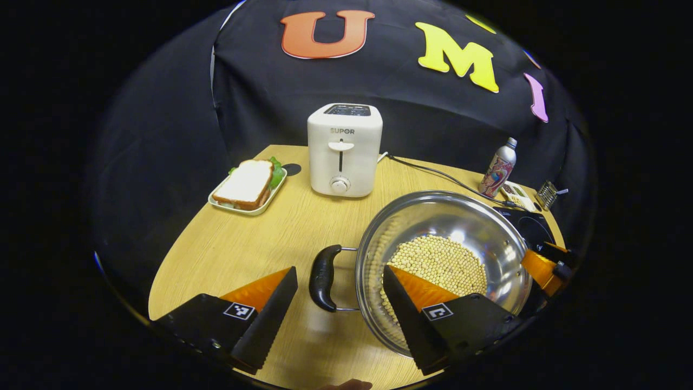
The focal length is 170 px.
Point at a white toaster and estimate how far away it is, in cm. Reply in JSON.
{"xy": [345, 125], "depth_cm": 22.9}
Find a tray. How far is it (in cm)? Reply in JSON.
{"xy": [215, 203], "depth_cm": 25.9}
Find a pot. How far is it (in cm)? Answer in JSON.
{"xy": [441, 213], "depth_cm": 23.7}
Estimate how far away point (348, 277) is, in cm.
20.6
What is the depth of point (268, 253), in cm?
22.2
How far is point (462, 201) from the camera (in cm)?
22.2
